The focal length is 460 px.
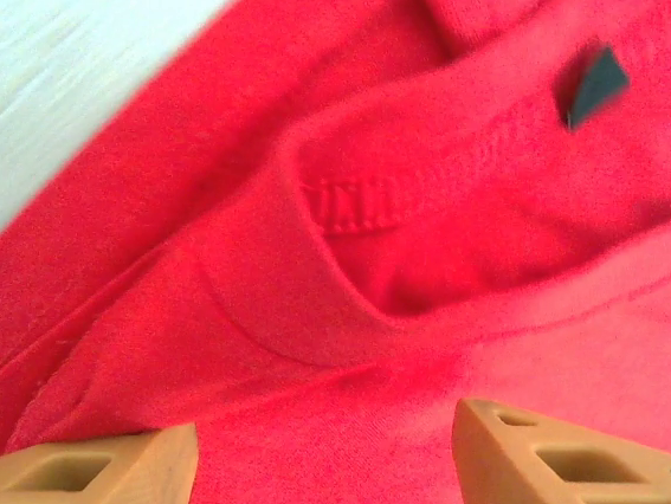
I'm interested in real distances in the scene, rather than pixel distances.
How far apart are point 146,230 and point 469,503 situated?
78 mm

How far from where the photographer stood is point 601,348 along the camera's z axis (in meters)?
0.138

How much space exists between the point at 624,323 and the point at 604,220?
0.138ft

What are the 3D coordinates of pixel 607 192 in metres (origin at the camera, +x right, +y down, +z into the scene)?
(0.066, -0.014, 0.114)

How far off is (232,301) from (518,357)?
0.085 m

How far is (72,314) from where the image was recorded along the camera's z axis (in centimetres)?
7.9

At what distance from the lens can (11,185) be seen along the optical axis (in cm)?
7.0

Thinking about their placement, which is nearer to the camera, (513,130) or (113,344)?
(113,344)

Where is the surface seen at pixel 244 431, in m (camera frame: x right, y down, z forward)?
(-0.020, 0.040, 0.101)

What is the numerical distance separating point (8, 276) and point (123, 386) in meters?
0.026

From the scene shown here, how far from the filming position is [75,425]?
72mm

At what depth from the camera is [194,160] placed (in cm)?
8.1

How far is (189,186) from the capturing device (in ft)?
0.269

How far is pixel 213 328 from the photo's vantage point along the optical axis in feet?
0.251

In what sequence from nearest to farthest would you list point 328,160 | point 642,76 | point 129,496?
point 129,496
point 328,160
point 642,76

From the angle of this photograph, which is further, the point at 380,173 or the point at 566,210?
the point at 566,210

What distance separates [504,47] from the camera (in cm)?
9.1

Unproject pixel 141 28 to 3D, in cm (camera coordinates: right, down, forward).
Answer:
(-3.1, -3.6, 7.3)

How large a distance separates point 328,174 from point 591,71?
65mm

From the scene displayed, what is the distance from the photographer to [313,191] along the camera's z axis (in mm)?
86

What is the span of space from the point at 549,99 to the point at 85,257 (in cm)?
9.9

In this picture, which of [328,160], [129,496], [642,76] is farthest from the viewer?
[642,76]
